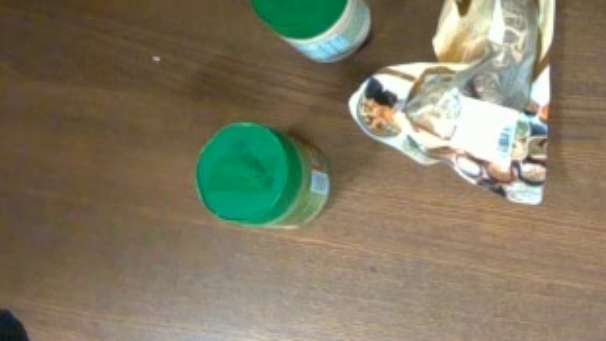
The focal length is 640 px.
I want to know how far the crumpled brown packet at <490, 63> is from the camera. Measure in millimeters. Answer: 422 millimeters
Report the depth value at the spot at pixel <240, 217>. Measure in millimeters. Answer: 424 millimeters
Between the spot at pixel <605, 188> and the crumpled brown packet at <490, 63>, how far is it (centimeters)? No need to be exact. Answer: 12 centimeters
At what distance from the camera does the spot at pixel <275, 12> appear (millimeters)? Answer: 437 millimeters
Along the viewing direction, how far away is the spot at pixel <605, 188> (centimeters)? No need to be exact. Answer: 41 centimeters
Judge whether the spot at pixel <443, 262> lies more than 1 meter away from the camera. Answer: no
